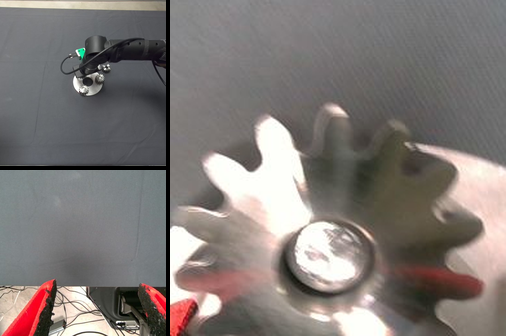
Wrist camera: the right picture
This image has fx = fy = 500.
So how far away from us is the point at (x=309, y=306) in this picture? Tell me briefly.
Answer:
About 3.1 inches from the camera.
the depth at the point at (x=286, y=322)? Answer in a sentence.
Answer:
Its depth is about 3.1 inches.
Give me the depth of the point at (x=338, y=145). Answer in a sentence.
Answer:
It's about 3.2 inches away.
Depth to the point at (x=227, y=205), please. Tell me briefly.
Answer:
3.2 inches from the camera.
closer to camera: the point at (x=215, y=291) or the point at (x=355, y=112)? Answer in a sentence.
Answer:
Pretty sure it's the point at (x=215, y=291).
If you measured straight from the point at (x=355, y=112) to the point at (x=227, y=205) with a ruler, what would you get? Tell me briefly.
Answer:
Around 2.0 inches.
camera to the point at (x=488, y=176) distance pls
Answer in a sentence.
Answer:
It's roughly 4.4 inches from the lens.
